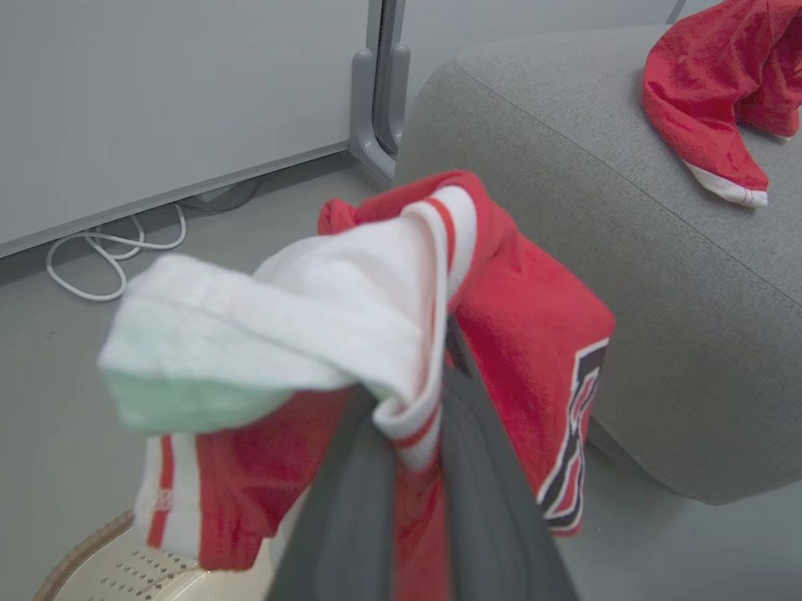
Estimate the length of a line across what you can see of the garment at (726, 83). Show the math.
True span ≈ 14.5 cm
Opposite edges: (650, 52), (798, 113)
Span in the image = √((798 - 650)² + (113 - 52)²) = 160 px
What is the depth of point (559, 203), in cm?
37.7
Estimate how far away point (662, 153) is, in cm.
34.8
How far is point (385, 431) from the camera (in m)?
0.067
